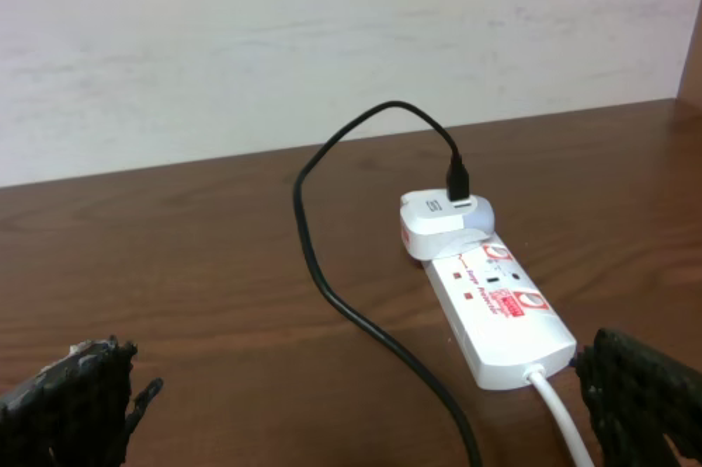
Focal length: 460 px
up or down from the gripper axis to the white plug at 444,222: down
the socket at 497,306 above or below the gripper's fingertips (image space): above
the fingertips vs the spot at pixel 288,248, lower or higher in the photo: lower
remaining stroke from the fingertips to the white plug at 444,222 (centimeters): 23.5
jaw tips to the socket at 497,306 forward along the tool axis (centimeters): 17.3
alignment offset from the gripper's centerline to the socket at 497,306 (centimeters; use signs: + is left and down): (-9.8, 10.8)
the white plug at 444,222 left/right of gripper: right
